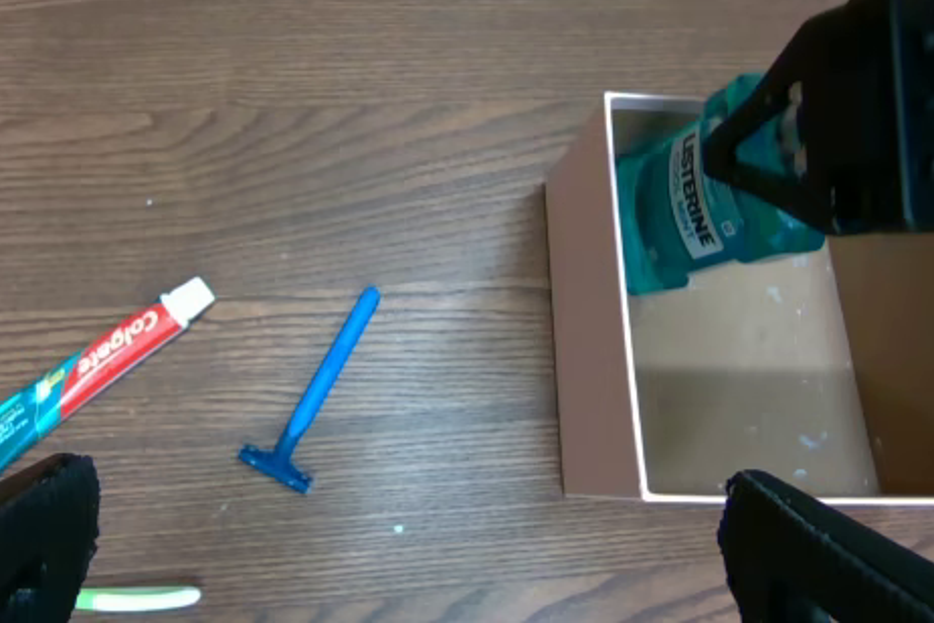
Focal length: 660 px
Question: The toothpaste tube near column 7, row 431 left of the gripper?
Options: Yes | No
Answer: Yes

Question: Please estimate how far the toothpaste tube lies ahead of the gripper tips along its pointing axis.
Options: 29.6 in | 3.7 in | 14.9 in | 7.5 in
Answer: 7.5 in

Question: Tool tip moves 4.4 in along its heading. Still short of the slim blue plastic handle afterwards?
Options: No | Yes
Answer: Yes

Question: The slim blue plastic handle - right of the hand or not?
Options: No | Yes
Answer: No

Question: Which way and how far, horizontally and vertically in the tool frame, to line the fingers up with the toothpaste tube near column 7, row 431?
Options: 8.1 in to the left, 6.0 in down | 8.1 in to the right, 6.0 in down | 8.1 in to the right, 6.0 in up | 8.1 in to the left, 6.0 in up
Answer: 8.1 in to the left, 6.0 in down

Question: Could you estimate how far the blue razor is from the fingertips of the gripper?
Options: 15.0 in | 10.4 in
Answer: 10.4 in

